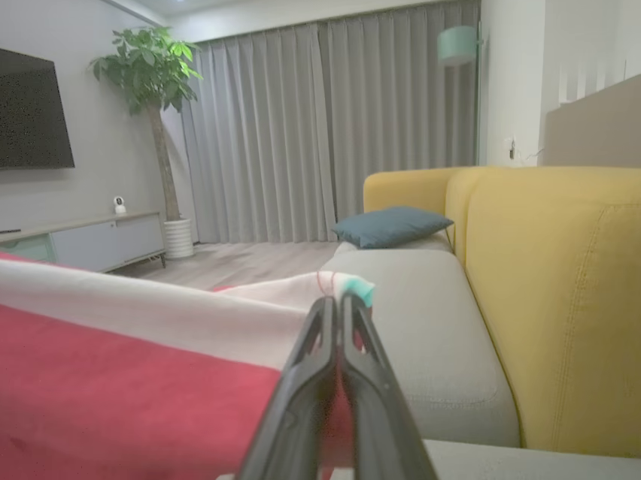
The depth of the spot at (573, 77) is 1501 mm.
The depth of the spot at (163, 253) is 3418 mm.
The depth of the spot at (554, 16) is 1528 mm.
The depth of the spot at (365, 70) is 3673 mm.
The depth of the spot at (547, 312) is 506 mm.
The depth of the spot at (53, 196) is 2691 mm.
